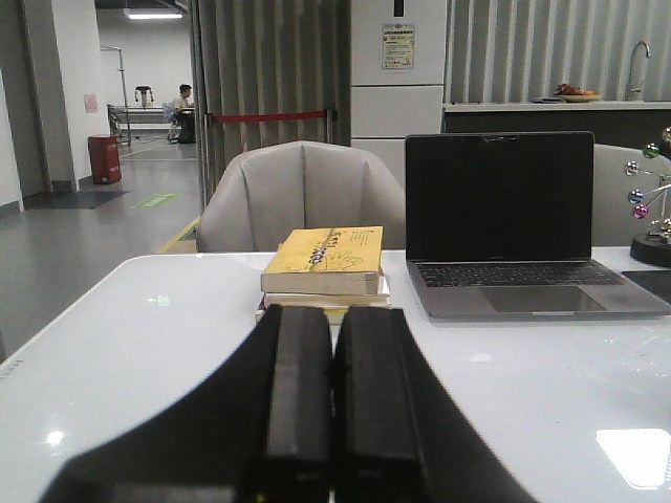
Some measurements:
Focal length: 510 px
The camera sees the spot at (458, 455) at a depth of 0.073 meters.
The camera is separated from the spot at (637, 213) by 0.858 meters.
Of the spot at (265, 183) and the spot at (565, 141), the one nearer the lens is the spot at (565, 141).
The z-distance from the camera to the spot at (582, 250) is 0.835 meters.
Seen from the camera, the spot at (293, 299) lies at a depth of 0.631 meters.
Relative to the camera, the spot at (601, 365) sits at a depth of 0.531 meters.
